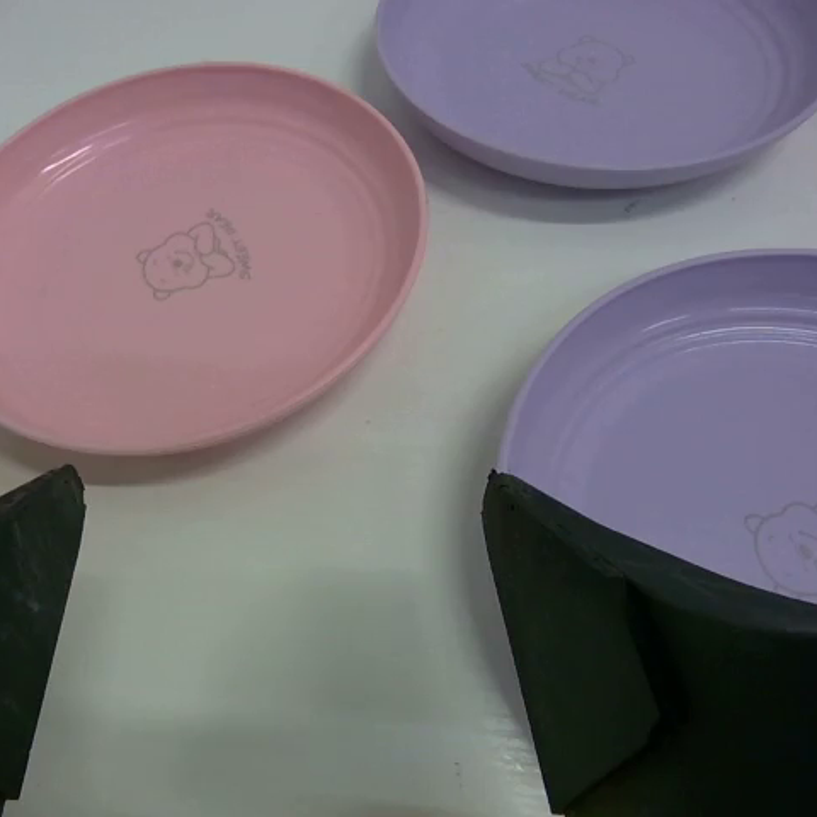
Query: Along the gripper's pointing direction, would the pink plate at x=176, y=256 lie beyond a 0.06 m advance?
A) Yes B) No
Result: A
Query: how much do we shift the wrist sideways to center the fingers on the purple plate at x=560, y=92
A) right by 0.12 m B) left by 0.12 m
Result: A
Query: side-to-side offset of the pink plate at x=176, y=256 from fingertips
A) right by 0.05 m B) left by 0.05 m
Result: B
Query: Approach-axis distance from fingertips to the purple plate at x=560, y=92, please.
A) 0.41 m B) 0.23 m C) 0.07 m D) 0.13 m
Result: B
